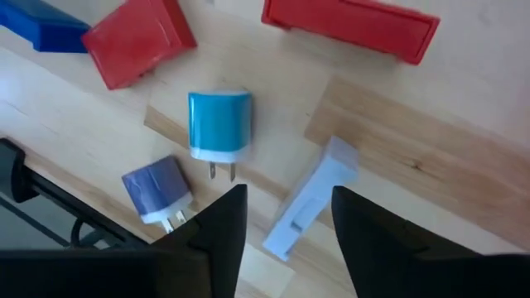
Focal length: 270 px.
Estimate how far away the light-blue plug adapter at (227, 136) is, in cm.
13.9
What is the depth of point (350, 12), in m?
0.095
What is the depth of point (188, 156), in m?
0.180
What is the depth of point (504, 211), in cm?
13.0
